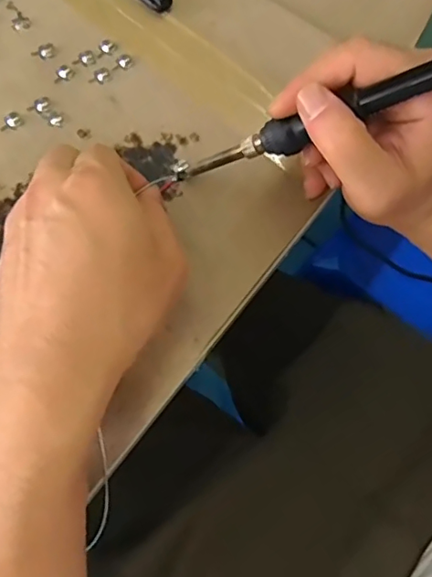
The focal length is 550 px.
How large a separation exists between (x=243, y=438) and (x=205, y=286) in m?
0.19

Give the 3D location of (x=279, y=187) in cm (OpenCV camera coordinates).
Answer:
(3.9, -6.2, 33.6)

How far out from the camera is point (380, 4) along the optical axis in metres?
0.37

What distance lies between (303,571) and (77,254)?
302 mm

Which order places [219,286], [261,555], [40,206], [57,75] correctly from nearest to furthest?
[40,206], [219,286], [57,75], [261,555]

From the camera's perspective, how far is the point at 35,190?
0.812 feet

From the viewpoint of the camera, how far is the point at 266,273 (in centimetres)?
32.5

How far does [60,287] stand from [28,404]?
0.160 ft

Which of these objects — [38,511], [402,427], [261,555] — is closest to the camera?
[38,511]

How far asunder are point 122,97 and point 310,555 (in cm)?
34.7

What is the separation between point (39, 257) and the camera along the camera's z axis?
239 mm

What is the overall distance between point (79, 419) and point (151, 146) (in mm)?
183

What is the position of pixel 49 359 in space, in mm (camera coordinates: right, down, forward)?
(-67, 29, 223)

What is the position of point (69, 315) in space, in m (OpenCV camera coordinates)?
(-0.061, 0.011, 0.229)

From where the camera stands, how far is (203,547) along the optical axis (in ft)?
1.36

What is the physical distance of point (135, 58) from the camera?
357 millimetres

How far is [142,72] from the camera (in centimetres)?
35.4

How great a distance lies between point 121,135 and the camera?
0.34 m

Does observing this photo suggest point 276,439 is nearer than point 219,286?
No

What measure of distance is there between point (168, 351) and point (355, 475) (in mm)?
213

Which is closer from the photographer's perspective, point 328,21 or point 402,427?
point 328,21

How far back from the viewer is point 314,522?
41.8 cm

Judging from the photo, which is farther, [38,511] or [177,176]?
[177,176]
